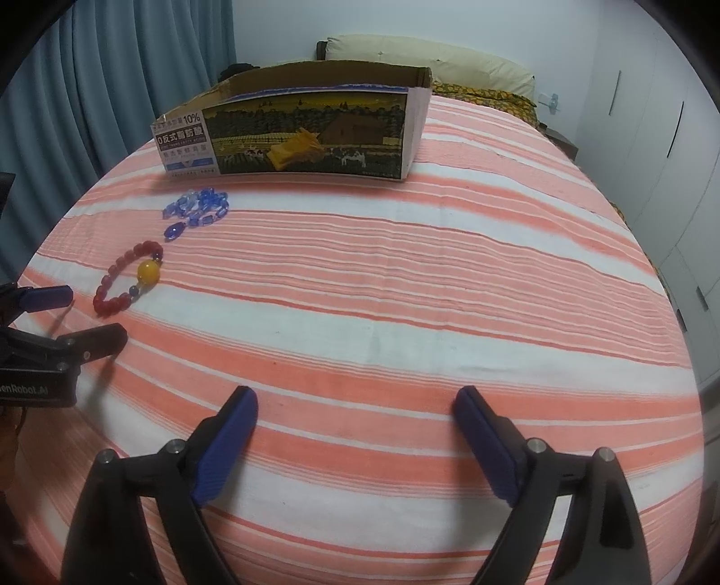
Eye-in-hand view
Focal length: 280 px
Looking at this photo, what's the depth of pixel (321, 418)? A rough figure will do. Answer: Close to 11 cm.
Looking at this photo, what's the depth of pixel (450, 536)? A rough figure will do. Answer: Close to 8 cm.
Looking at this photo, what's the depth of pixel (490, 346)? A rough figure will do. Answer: Close to 13 cm.
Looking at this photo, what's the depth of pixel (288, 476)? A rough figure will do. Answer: Close to 9 cm.
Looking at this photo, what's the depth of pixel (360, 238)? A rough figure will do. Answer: Close to 17 cm.
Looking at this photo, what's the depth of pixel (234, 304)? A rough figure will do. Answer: Close to 14 cm.
